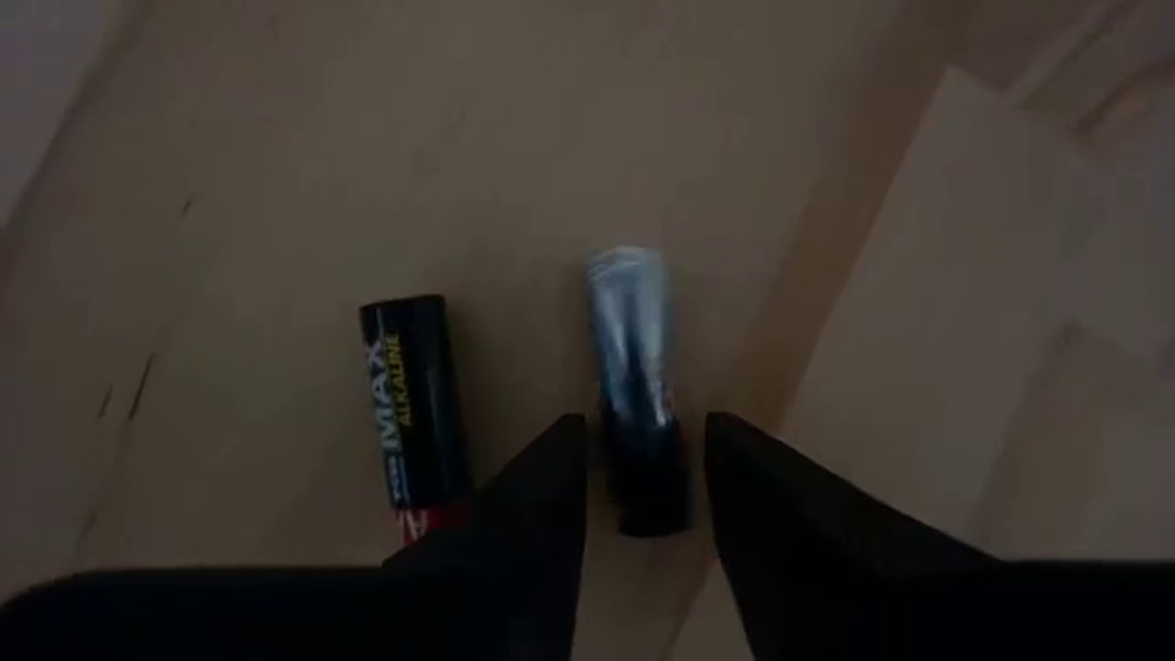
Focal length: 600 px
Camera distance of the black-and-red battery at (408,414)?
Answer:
Relative to the camera, the black-and-red battery at (408,414) sits at a depth of 9.7 centimeters.
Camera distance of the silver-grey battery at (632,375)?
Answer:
Relative to the camera, the silver-grey battery at (632,375) sits at a depth of 10.3 centimeters.
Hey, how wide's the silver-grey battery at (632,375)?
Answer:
The real-world width of the silver-grey battery at (632,375) is close to 1.2 centimeters.
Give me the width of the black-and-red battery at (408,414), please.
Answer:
From the image, the width of the black-and-red battery at (408,414) is estimated at 1.4 centimeters.
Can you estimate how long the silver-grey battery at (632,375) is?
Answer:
A ruler laid along the silver-grey battery at (632,375) would read about 5.3 centimeters.
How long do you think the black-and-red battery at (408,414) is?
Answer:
The real-world length of the black-and-red battery at (408,414) comes to approximately 3.4 centimeters.
